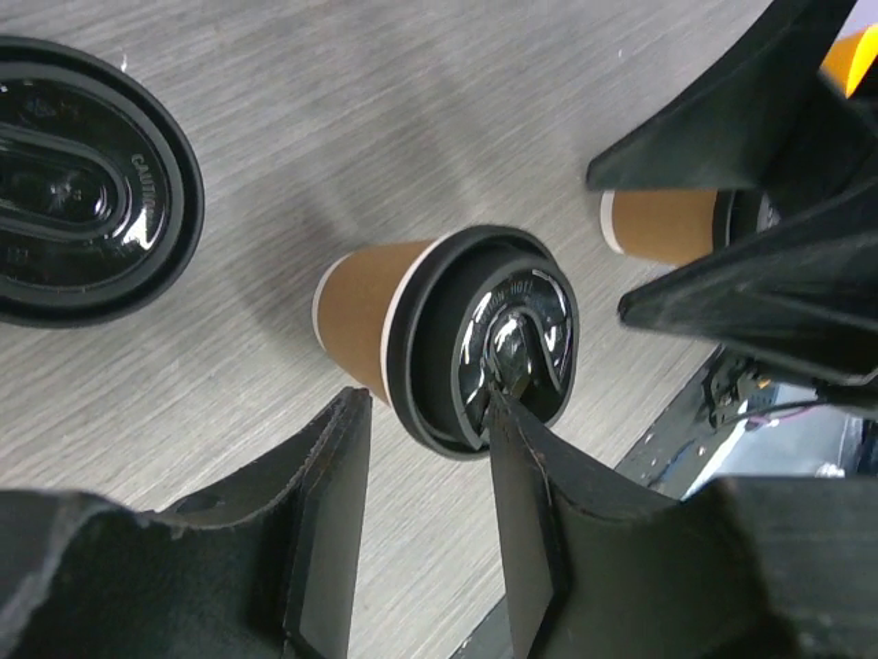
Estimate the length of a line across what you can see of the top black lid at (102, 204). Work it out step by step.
True size ≈ 8.2 cm
Edge pixels: (102, 62), (102, 320)
Size in pixels = 320 − 62 = 258 px
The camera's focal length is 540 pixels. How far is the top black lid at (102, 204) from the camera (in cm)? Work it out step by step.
Depth = focal length × true size / size in pixels = 540 × 8.2 / 258 = 17.2 cm
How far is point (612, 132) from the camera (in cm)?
37.2
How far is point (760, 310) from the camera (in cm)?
17.1
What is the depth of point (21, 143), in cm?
15.4
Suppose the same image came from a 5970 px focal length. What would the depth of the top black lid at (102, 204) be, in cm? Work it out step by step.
Depth = focal length × true size / size in pixels = 5970 × 8.2 / 258 = 189.7 cm
